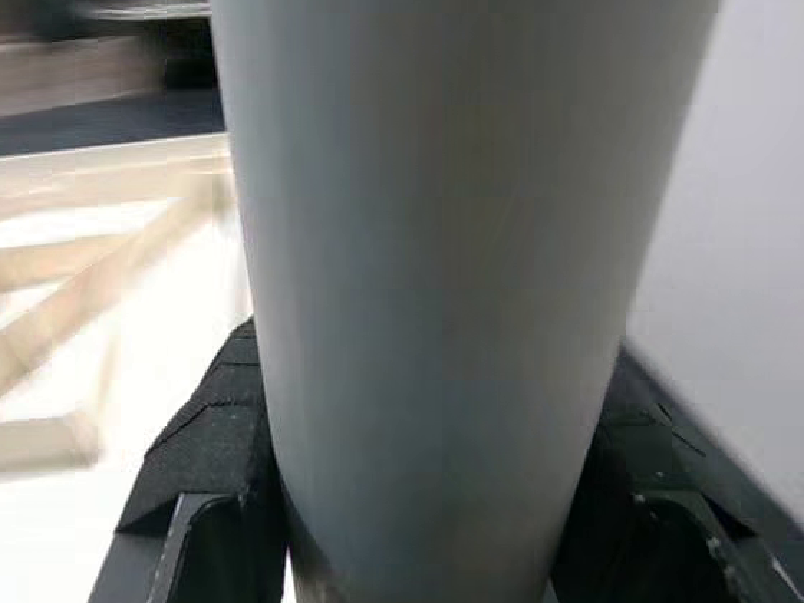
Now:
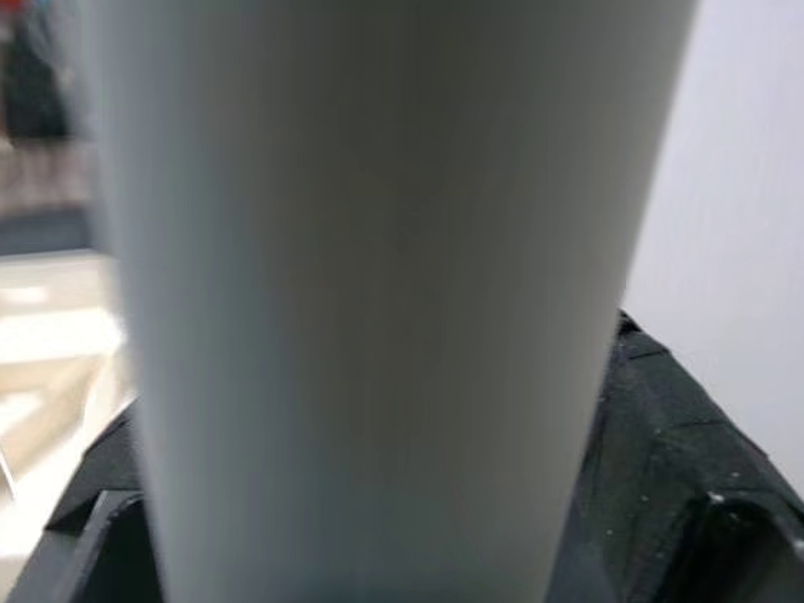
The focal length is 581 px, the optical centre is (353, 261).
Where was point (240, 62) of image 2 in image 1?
out of view
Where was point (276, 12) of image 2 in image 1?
out of view
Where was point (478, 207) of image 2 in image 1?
out of view
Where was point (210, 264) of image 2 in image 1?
out of view
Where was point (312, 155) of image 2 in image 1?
out of view
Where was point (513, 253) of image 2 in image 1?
out of view
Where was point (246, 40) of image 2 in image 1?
out of view
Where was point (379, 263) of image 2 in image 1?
out of view
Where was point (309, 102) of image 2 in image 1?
out of view
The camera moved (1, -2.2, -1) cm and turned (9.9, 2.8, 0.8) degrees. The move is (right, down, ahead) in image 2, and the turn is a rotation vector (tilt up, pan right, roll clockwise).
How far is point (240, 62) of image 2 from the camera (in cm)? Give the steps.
Same point in image 1: out of view, so can't triangulate
Depth: about 4.0 cm
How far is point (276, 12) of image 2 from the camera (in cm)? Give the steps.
Same point in image 1: out of view, so can't triangulate
Depth: about 3.8 cm
